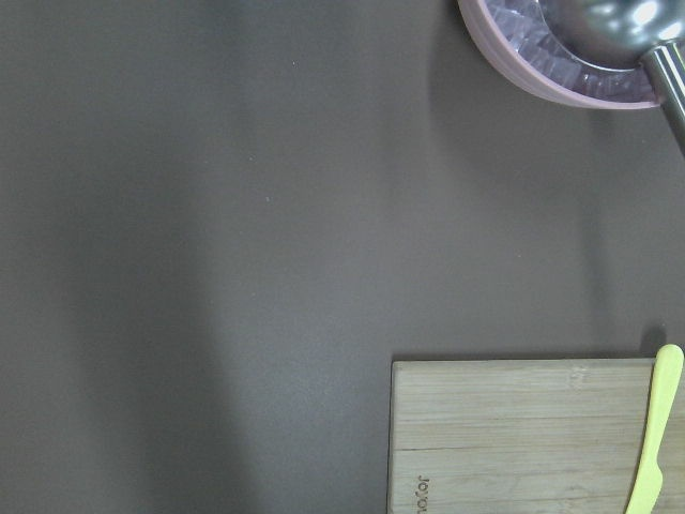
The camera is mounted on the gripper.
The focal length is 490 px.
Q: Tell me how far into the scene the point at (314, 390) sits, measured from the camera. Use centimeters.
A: About 37.8 cm
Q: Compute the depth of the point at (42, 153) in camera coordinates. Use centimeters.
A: About 34.3 cm
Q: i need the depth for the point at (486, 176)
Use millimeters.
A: About 374 mm
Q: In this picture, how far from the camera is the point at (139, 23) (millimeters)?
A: About 341 mm
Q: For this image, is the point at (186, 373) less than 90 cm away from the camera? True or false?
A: True
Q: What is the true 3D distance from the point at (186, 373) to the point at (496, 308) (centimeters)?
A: About 24.0 cm
